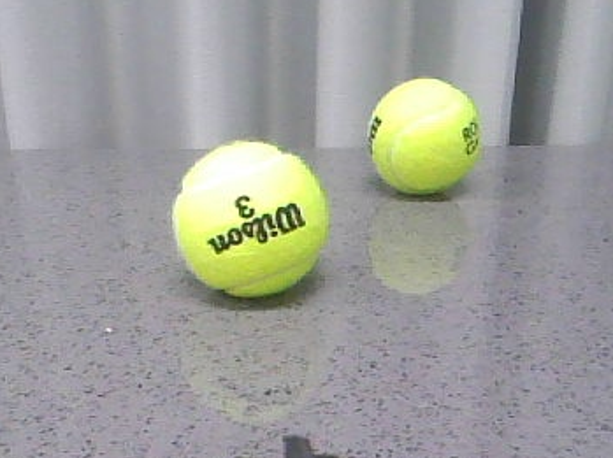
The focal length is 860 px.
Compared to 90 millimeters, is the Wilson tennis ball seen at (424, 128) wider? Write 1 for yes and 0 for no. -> 0
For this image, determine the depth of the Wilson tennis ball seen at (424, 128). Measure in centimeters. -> 49.7 centimeters
